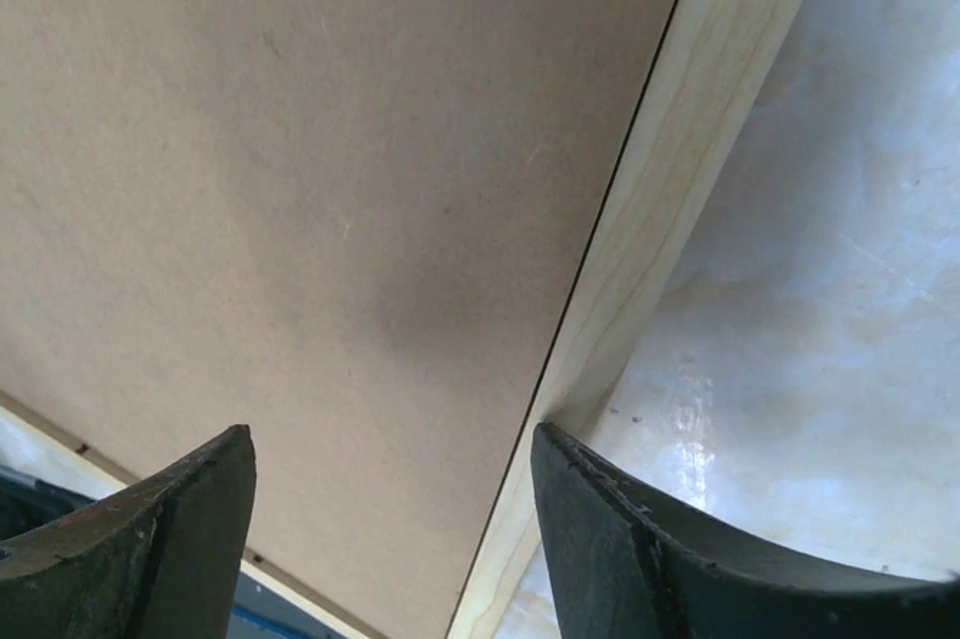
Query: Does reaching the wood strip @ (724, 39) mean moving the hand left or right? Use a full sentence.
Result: Aligning the TCP with the wood strip @ (724, 39) requires a shift to the right.
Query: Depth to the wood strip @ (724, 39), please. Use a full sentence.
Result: In camera coordinates, the wood strip @ (724, 39) has a depth of 9.3 cm.
